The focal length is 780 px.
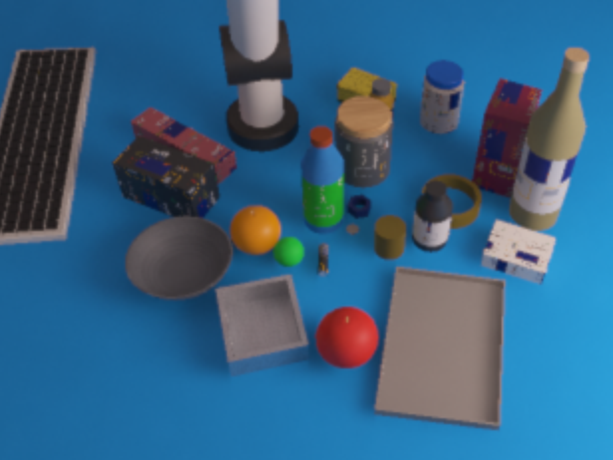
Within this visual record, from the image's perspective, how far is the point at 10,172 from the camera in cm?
123.3

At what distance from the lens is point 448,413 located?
956 mm

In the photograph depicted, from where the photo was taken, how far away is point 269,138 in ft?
4.083

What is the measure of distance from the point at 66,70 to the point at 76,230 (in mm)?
351

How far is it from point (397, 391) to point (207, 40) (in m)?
0.791

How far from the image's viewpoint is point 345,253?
3.704 feet

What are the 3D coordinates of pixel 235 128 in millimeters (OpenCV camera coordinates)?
(-110, -161, 1256)

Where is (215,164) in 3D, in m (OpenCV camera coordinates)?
(-0.134, -0.099, 1.201)

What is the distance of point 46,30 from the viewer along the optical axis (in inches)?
58.64

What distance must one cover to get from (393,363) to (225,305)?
0.241 metres

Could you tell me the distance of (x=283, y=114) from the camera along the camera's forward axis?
1275mm

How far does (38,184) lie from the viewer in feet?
3.999

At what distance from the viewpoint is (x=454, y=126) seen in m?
1.277

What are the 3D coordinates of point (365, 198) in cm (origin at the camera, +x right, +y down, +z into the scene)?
(8.9, -4.8, 117.5)

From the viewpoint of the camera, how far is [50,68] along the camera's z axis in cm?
139.6
